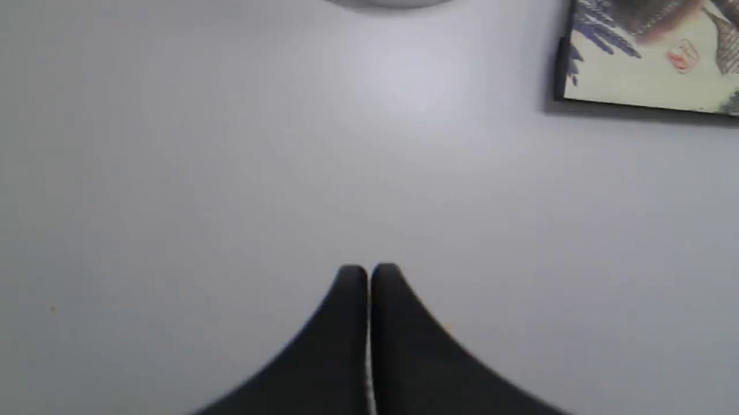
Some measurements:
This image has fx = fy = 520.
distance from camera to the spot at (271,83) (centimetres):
25
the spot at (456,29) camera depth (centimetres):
26
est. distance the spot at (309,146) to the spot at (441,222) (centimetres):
7
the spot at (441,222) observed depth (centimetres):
25
